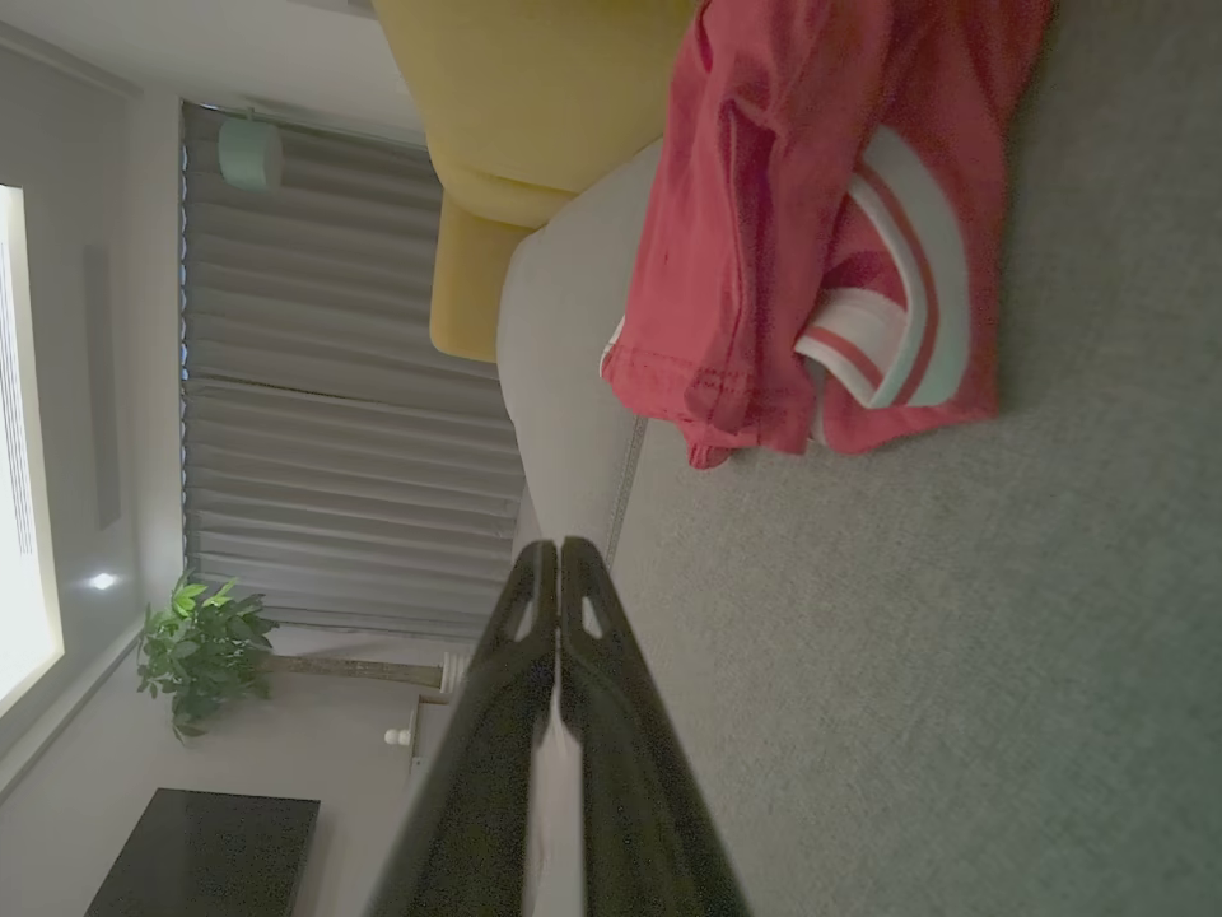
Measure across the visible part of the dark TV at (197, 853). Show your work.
Real size ≈ 71.7 cm
Opposite edges: (120, 853), (306, 853)
Size in the image = 306 − 120 = 186 px
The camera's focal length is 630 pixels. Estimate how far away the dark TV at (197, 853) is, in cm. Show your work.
Distance from the camera = focal length × real size ÷ size in the image = 630 × 71.7 ÷ 186 = 242.9 cm
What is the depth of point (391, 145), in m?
3.350
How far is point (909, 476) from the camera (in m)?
0.170
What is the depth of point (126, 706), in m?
3.207
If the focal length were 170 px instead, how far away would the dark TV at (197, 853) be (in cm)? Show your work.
Distance from the camera = focal length × real size ÷ size in the image = 170 × 71.7 ÷ 186 = 65.5 cm
